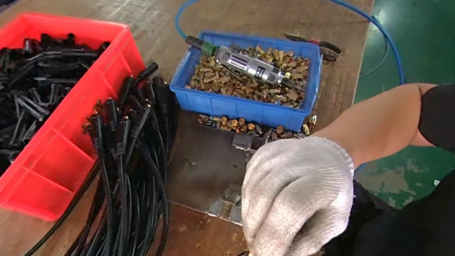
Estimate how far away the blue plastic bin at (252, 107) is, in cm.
53.5
